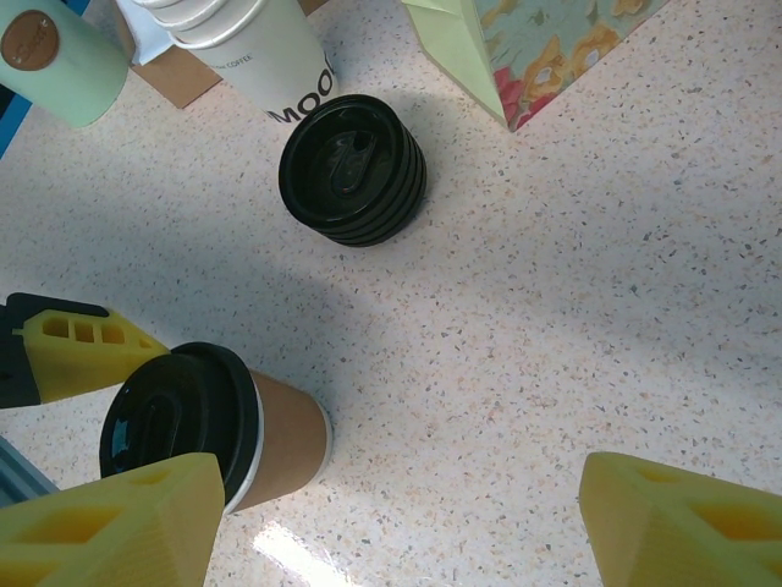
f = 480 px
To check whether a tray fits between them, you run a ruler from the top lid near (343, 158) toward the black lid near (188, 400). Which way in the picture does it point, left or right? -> left
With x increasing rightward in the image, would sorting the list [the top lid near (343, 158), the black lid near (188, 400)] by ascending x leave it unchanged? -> no
